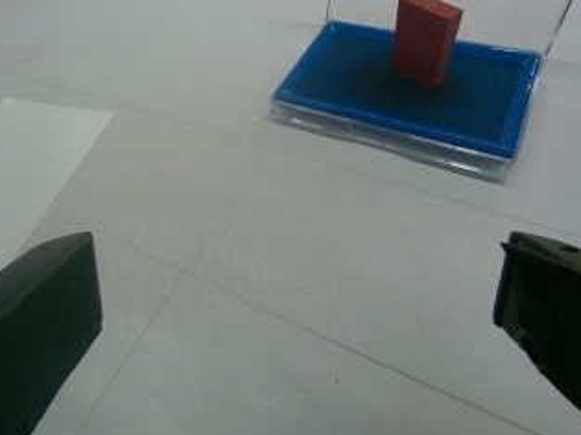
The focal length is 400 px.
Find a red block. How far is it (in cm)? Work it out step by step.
Pixel: (434, 32)
Edge pixels: (395, 34), (452, 48)
Apparent size = sqrt((452 - 395)^2 + (48 - 34)^2) = 59 px
Actual size: about 3.2 cm
Depth = focal length * actual size / apparent size = 400 * 3.2 / 59 = 21.7 cm
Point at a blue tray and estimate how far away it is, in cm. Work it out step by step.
Pixel: (342, 83)
Edge pixels: (299, 62), (527, 107)
Apparent size = sqrt((527 - 299)^2 + (107 - 62)^2) = 232 px
Actual size: about 13.2 cm
Depth = focal length * actual size / apparent size = 400 * 13.2 / 232 = 22.8 cm
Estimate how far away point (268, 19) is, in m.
0.321
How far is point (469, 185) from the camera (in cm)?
20.7
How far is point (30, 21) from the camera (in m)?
0.379
